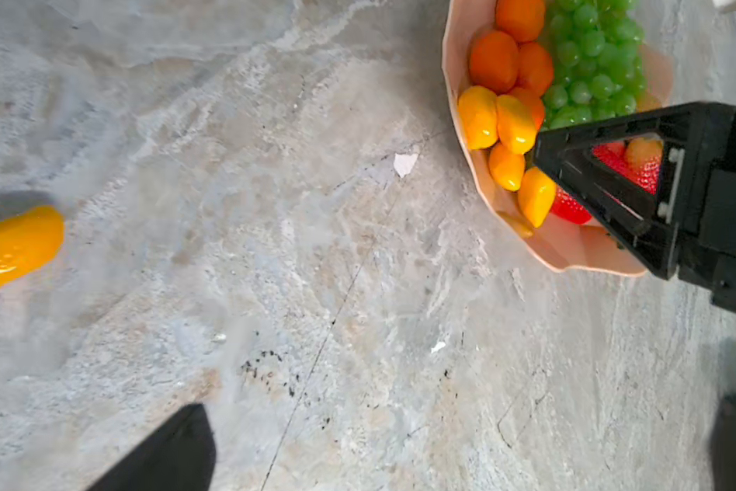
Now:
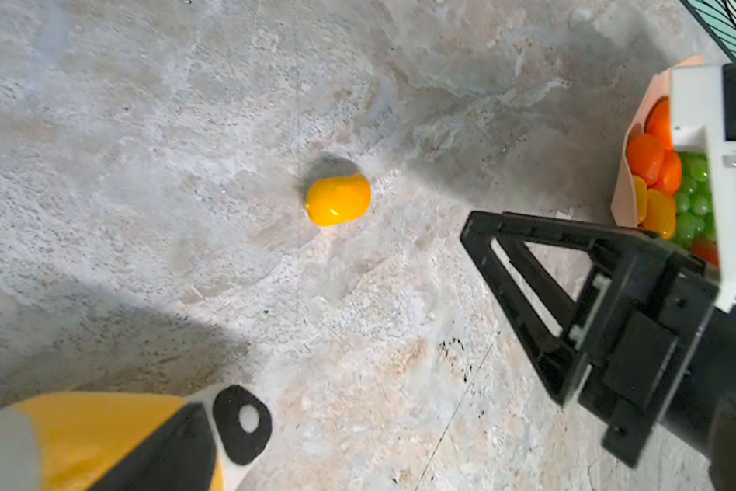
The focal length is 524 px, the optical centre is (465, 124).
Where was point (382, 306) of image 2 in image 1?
[134, 353]
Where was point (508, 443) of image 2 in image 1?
[373, 441]
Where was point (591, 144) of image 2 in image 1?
[431, 63]
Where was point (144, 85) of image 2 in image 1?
out of view
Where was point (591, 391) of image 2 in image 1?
moved
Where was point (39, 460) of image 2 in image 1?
out of view
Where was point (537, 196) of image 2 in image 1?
[360, 147]
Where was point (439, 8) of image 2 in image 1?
out of view
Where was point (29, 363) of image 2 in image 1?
out of view
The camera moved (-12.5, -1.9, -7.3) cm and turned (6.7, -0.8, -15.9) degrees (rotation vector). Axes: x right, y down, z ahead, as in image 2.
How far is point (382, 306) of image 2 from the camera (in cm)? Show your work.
Match in image 1: (134, 353)
Lens distortion: small, but non-square pixels can throw off triangulation
Depth ≈ 30.5 cm
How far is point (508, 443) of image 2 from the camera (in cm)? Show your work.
Match in image 1: (373, 441)
Lens distortion: small, but non-square pixels can throw off triangulation
Depth ≈ 35.1 cm
